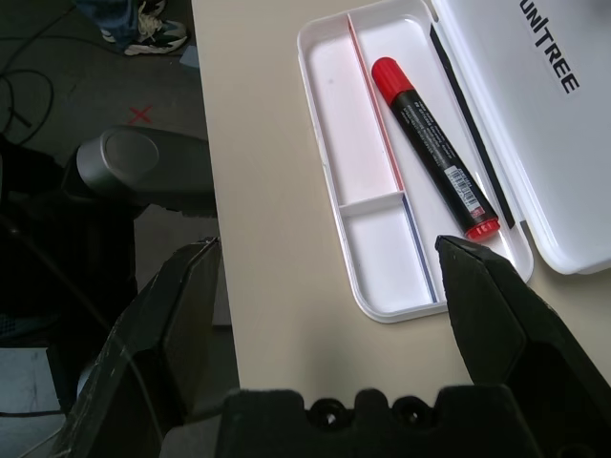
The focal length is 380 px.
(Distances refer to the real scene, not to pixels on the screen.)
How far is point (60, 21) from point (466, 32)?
2.038 metres

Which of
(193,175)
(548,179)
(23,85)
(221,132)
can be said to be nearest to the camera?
(548,179)

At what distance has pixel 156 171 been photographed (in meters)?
0.409

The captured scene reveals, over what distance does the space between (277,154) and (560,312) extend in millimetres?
174

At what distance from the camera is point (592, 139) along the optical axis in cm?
14.7

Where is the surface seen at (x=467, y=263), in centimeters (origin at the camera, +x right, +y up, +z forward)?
(4.6, -1.0, 10.4)

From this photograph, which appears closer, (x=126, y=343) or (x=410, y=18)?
(x=126, y=343)

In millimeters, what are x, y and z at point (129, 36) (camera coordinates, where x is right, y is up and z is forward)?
(-625, 707, 1368)

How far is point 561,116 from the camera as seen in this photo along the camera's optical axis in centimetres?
16.1

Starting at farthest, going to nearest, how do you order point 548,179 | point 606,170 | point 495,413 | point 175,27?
point 175,27 → point 548,179 → point 606,170 → point 495,413

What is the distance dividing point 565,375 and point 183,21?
1.632 meters

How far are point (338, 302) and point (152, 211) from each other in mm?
1067

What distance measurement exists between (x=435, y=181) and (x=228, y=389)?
283 millimetres

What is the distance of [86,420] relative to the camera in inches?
2.44

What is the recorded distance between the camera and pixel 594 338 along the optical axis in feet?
0.571

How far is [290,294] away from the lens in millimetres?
206

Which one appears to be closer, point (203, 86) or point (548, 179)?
point (548, 179)

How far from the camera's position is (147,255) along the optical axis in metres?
1.096

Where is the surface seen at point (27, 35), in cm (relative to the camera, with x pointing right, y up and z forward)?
(-123.1, 87.4, 168.6)

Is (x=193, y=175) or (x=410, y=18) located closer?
(x=410, y=18)

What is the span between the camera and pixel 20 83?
1592 mm

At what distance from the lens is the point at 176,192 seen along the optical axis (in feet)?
1.416

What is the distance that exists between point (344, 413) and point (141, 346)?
41mm
